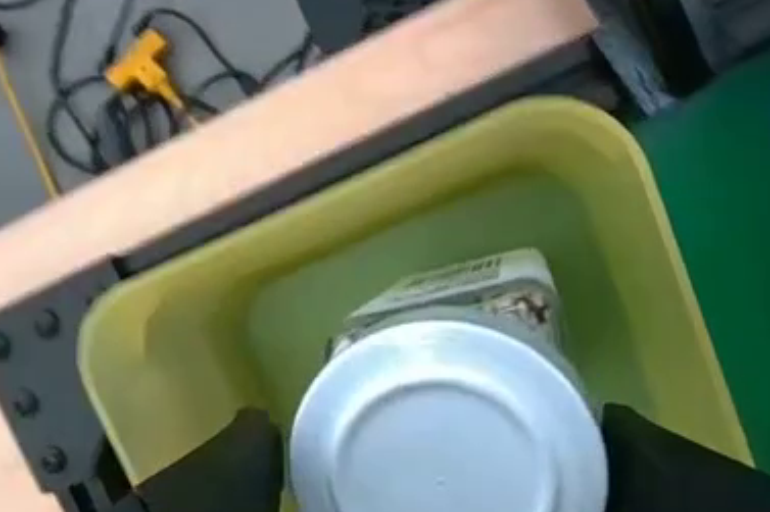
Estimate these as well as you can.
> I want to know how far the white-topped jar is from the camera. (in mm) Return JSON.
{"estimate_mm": 88}
